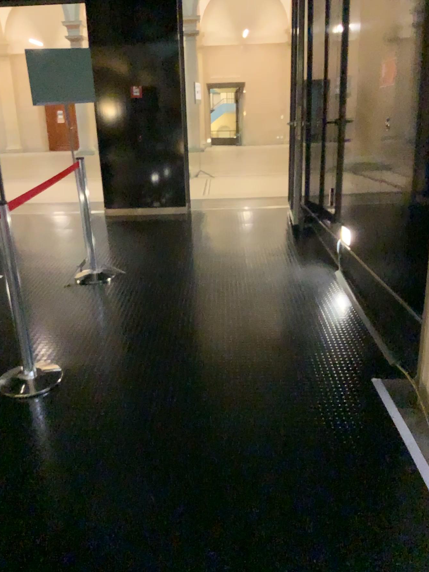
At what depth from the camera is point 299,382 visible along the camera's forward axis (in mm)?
2823

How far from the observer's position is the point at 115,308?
392 cm

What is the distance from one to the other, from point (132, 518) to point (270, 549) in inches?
20.8

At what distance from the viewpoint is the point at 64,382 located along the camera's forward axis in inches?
115

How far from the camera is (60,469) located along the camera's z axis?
223 cm

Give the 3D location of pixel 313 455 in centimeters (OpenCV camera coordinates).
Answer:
(43, 74, 227)

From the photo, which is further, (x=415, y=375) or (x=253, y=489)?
(x=415, y=375)

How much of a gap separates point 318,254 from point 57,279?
7.90 ft

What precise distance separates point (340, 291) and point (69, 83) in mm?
2644

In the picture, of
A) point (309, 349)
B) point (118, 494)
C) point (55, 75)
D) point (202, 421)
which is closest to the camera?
point (118, 494)

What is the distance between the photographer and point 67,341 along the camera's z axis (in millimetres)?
3362

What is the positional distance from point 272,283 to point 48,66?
244cm

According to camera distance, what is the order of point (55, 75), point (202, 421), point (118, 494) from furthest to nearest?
1. point (55, 75)
2. point (202, 421)
3. point (118, 494)

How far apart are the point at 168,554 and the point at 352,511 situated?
708mm

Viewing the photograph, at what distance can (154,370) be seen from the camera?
2.99 meters

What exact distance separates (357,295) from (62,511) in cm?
264

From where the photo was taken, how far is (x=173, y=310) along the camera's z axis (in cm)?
383

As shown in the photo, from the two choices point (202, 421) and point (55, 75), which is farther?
point (55, 75)

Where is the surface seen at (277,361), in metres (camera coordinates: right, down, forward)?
(0.37, 0.44, 3.06)

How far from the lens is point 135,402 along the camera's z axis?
2700 mm

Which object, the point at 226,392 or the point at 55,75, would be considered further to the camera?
the point at 55,75

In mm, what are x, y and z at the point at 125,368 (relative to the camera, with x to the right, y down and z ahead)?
(-520, 482, 3028)

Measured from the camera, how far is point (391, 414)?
246 cm
